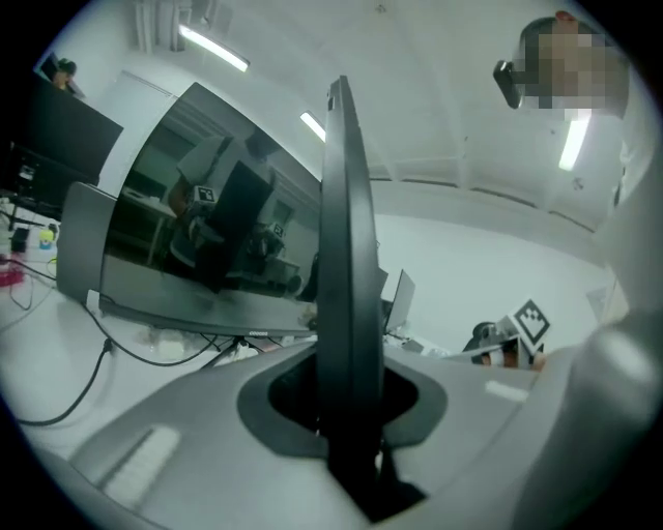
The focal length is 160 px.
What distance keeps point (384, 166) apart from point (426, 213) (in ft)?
5.092

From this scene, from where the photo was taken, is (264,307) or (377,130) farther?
(377,130)

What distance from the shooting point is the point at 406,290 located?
1.027 m

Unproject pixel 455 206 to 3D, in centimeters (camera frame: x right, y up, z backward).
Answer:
(219.5, 106.2, -233.4)

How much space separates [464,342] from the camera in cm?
164.0

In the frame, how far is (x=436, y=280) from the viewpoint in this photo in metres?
2.165

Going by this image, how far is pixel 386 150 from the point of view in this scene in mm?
2585

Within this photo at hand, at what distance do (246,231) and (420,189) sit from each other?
11.831ft

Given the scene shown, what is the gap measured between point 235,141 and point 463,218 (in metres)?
3.158

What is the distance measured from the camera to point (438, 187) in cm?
264.2

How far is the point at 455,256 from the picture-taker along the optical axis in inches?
82.64

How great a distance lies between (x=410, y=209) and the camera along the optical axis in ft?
9.334

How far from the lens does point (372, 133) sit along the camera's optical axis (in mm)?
2314

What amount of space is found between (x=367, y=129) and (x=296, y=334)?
131.30 inches

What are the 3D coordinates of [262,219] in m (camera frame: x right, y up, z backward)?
(-0.126, 0.078, -0.252)

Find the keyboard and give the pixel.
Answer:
[347,260]

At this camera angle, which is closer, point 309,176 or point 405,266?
point 309,176

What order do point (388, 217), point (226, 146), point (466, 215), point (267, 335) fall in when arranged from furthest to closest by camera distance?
point (388, 217)
point (466, 215)
point (267, 335)
point (226, 146)
